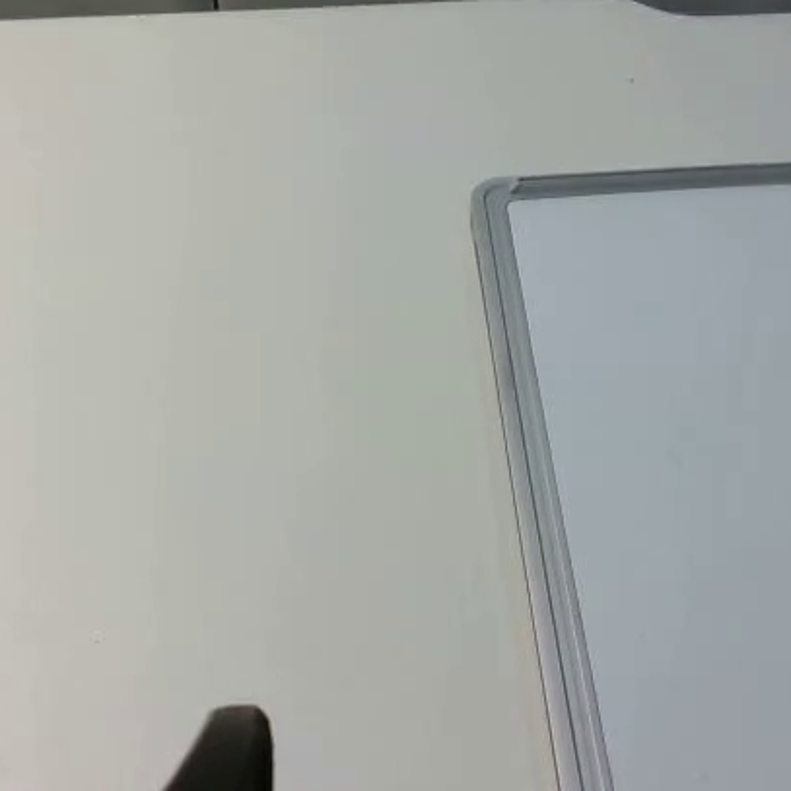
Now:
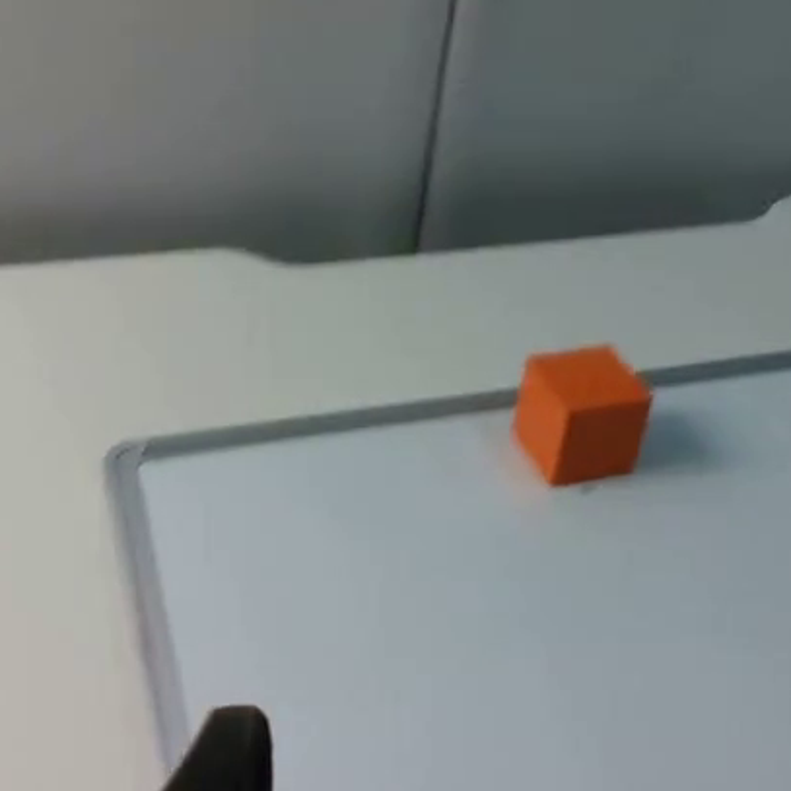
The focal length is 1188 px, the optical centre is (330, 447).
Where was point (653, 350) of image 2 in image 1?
out of view
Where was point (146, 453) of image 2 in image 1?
[517, 192]
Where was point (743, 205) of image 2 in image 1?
out of view
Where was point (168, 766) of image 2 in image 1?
[523, 491]
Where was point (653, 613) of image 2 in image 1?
out of view
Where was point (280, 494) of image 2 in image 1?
[659, 246]
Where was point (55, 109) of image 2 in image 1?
out of view
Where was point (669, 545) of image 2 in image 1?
out of view
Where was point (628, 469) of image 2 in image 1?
out of view
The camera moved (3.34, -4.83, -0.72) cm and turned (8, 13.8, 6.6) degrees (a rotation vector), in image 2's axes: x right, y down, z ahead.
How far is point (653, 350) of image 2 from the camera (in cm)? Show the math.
Match in image 1: out of view, so can't triangulate
Depth by eye ~ 73.5 cm
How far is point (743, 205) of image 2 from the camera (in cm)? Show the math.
Match in image 1: out of view, so can't triangulate
Depth by eye ~ 92.8 cm
